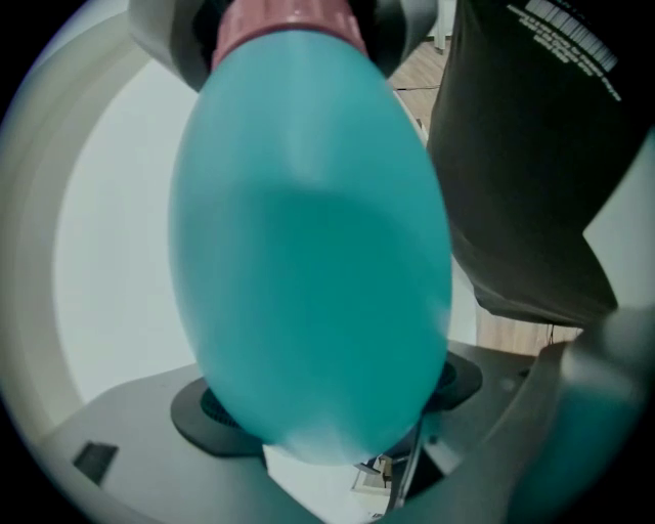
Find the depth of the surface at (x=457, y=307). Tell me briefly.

Approximately 293 mm.

